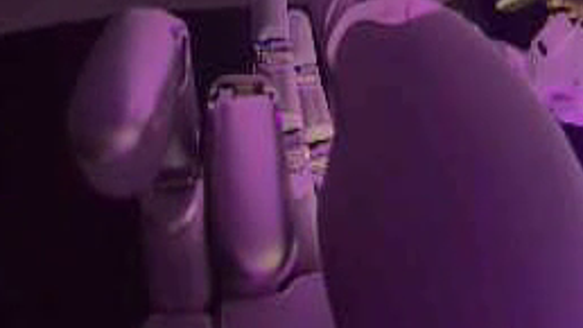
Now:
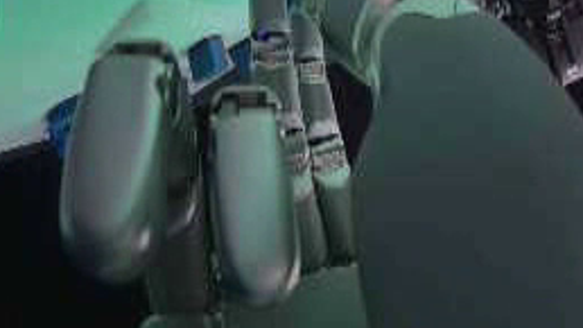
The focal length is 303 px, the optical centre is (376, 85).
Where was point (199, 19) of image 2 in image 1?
out of view
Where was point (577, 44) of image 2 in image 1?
out of view
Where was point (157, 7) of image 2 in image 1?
out of view
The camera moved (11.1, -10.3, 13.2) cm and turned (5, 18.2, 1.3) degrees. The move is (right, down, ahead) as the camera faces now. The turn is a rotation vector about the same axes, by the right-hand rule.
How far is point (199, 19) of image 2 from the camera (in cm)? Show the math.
In image 1: out of view, so can't triangulate
Estimated depth ≈ 14.1 cm
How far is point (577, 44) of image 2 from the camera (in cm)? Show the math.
In image 1: out of view, so can't triangulate
Estimated depth ≈ 121.0 cm
